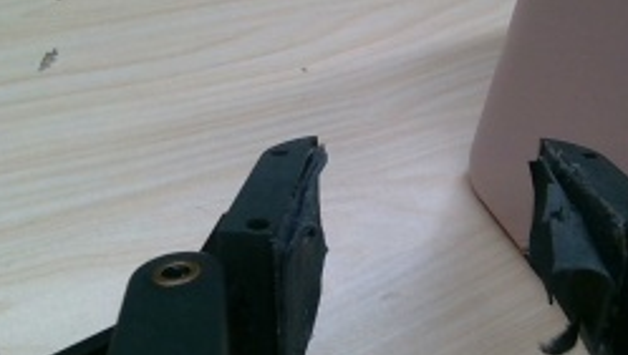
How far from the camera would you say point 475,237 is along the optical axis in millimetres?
206

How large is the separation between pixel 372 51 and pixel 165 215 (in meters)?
0.131

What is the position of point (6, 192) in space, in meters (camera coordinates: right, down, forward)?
(-0.113, 0.005, 0.218)

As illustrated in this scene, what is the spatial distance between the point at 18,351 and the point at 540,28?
18.9 cm

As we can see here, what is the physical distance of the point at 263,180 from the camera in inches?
3.54

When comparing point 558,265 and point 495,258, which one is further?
point 495,258

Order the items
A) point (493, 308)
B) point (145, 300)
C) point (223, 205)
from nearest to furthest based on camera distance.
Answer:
point (145, 300)
point (493, 308)
point (223, 205)

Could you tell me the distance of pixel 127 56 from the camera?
0.882ft

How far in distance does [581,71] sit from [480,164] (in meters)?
0.063

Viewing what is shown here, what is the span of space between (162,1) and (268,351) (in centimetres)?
25.9

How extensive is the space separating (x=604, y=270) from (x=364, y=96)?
0.188m

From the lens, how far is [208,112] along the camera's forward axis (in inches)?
9.70

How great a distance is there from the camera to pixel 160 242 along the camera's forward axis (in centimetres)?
20.4

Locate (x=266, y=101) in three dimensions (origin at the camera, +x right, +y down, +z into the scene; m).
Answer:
(-0.021, -0.034, 0.251)

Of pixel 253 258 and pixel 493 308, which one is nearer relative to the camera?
pixel 253 258

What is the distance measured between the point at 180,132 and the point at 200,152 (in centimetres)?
1.5

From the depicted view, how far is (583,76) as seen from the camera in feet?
0.499

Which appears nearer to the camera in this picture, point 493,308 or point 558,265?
point 558,265

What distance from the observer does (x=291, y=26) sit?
286 millimetres

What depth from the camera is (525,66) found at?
17.2 centimetres

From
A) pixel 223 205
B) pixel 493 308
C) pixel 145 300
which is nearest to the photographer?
pixel 145 300

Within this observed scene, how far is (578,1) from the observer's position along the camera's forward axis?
0.146 m

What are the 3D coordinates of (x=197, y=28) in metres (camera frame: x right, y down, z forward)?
(-0.058, -0.075, 0.283)
